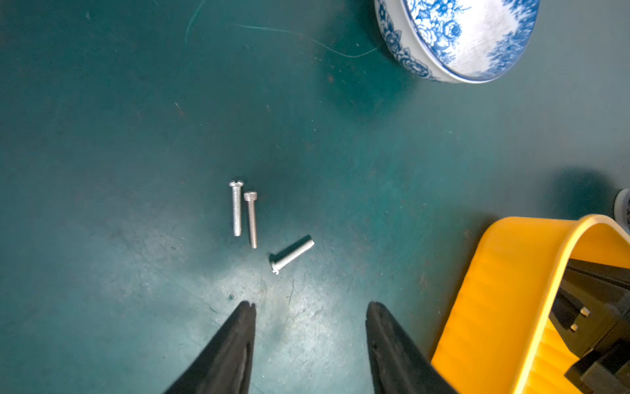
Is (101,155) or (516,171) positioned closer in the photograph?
(101,155)

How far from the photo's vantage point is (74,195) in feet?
0.379

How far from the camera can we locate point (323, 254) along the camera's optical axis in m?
0.161

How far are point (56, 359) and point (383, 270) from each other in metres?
0.204

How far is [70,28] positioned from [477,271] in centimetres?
31.4

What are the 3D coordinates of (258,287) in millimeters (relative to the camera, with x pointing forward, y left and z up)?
(147, 36, -60)

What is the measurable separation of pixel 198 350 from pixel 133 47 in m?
0.170

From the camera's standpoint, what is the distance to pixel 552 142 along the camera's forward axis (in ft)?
0.780

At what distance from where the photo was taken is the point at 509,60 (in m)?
0.140

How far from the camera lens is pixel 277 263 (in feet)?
0.485

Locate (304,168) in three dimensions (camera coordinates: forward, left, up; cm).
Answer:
(15.4, 0.6, 1.5)

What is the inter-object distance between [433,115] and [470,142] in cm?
4.7

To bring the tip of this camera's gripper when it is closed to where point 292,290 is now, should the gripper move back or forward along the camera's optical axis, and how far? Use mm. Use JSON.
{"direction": "forward", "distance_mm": 60}

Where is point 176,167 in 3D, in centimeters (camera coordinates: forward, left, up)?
(13.0, 8.0, 1.3)

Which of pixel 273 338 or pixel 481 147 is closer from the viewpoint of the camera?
pixel 273 338

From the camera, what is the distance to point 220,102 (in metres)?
0.135

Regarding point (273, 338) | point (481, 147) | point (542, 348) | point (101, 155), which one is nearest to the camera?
point (101, 155)

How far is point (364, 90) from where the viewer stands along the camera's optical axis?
165 millimetres

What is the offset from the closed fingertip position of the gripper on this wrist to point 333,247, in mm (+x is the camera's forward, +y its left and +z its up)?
(68, -16, 12)

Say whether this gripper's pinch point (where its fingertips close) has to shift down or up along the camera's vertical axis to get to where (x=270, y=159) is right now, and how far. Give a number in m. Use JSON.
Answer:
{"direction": "up", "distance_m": 0.070}

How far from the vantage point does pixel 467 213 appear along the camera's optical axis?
204mm

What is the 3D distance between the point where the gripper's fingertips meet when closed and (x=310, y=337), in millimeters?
82

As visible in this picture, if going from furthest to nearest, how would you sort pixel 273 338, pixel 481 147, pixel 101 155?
pixel 481 147 → pixel 273 338 → pixel 101 155

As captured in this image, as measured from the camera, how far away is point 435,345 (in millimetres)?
199

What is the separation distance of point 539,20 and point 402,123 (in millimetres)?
198

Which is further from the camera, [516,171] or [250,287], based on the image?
[516,171]

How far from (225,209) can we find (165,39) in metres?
0.097
